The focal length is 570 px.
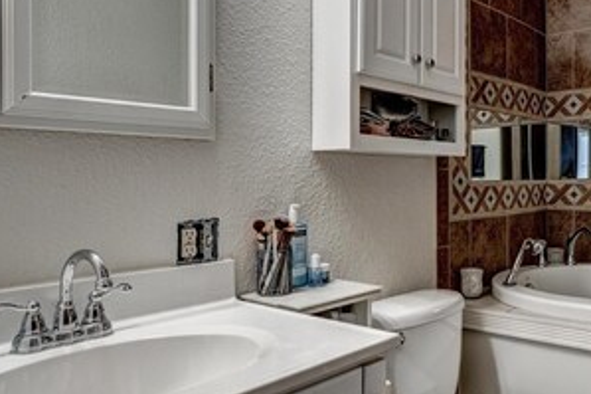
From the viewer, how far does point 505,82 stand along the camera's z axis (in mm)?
2510

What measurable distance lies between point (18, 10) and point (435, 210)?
149 centimetres

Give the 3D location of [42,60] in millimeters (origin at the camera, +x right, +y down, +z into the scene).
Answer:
(-484, -274, 1268)

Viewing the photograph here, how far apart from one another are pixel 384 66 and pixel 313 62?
0.71 feet

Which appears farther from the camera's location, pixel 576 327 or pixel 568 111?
pixel 568 111

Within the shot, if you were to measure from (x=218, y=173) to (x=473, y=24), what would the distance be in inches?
55.9

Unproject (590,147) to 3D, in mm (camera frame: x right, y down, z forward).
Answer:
(1467, -247, 2593)

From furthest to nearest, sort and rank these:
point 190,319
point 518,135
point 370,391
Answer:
point 518,135
point 190,319
point 370,391

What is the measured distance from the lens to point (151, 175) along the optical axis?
1.44m

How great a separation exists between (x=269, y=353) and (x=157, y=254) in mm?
480

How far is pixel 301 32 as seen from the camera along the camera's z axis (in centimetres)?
173

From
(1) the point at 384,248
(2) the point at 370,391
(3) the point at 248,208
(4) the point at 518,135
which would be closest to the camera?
(2) the point at 370,391

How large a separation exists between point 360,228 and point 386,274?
0.21m

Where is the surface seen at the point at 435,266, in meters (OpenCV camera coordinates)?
(0.56, 0.27, 2.19)

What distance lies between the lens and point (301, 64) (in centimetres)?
173

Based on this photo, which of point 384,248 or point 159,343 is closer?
point 159,343

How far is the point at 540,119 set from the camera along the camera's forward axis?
272cm

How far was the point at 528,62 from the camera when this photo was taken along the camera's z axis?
105 inches

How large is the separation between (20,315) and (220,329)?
0.37 meters

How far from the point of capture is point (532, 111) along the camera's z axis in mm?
2685

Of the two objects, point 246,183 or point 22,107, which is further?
point 246,183

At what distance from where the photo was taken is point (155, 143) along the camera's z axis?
1449 mm

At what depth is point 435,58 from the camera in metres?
1.89
